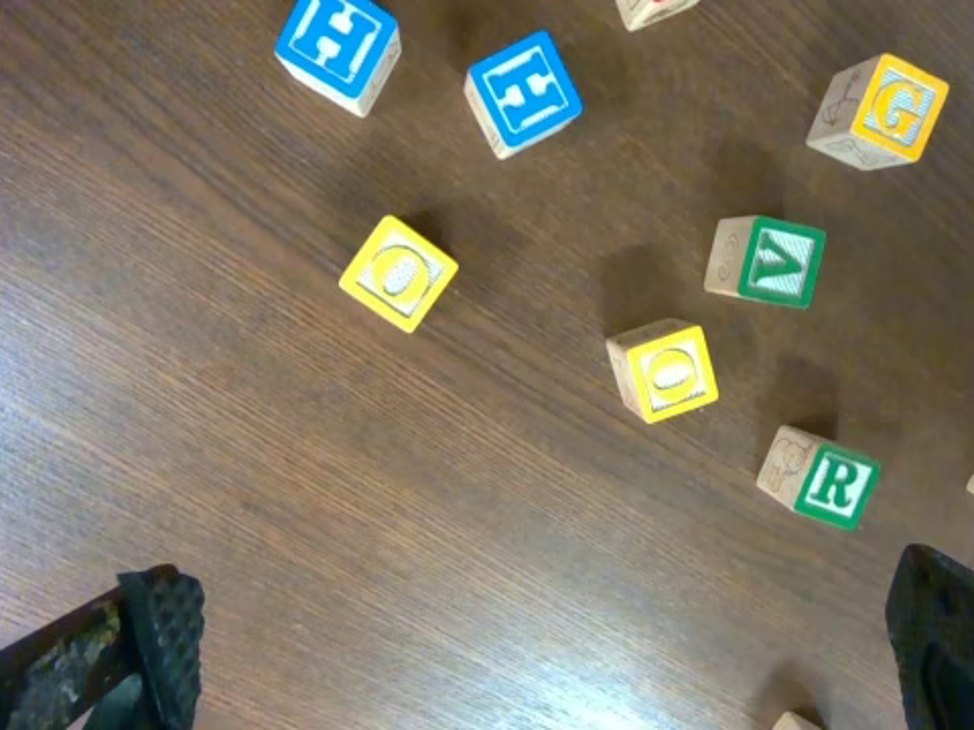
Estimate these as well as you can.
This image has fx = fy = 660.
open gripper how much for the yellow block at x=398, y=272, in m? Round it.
0.03m

